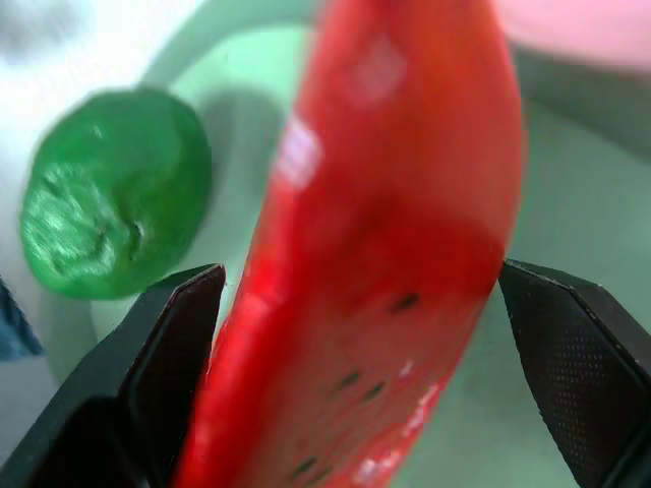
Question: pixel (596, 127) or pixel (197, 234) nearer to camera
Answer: pixel (596, 127)

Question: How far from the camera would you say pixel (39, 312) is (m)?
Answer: 0.191 meters

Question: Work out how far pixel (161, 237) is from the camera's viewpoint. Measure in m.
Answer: 0.123 meters

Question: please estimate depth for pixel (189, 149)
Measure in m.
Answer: 0.124 meters

